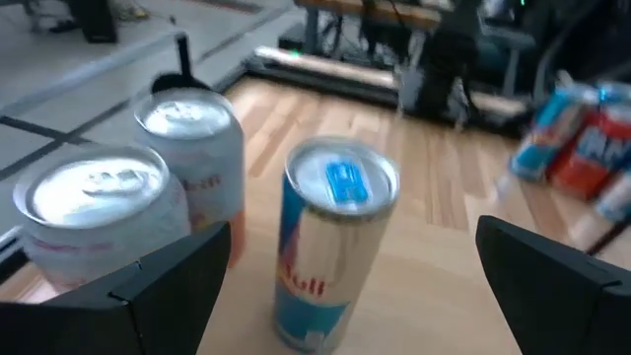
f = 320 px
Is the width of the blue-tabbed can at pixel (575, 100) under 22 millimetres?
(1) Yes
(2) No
2
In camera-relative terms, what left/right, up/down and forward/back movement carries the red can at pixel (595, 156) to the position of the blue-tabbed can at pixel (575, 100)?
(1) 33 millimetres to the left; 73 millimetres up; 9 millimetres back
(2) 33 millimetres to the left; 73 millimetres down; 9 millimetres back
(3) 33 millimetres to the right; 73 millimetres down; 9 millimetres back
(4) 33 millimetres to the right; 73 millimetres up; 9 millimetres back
1
